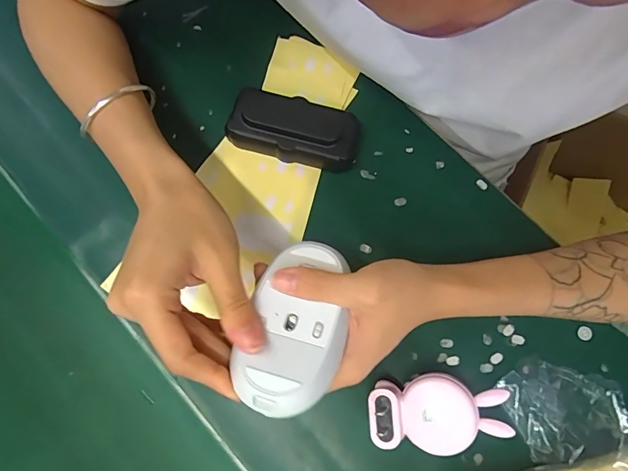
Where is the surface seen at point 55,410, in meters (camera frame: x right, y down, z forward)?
(-0.358, 0.243, 0.566)

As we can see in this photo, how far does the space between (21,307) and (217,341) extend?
1.339 feet

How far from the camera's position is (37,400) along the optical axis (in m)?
0.55

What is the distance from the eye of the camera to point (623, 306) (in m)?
0.27

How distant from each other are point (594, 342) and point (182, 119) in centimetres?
38.3

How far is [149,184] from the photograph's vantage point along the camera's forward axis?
0.792 ft

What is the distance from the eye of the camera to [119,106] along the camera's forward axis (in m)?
0.27

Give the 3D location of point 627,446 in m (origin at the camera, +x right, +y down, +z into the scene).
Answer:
(0.198, 0.133, 0.254)

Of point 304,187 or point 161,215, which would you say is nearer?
point 161,215

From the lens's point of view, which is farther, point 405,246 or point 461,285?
point 405,246

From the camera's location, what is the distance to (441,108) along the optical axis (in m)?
0.32

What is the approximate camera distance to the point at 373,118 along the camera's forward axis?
359mm

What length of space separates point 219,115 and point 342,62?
4.67 inches

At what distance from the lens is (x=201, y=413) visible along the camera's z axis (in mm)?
314

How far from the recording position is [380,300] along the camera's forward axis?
23.0 cm

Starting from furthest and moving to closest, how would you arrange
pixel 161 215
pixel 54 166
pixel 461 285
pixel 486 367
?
pixel 54 166 → pixel 486 367 → pixel 461 285 → pixel 161 215

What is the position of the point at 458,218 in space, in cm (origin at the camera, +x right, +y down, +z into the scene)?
(11.9, -1.4, 33.6)

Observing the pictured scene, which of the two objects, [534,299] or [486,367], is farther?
[486,367]

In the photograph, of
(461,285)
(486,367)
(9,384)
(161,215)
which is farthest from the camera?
(9,384)

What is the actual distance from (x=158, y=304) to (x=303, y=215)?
0.16 meters

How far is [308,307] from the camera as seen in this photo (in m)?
0.23

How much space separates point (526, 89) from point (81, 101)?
300mm

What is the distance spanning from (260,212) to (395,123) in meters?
0.14
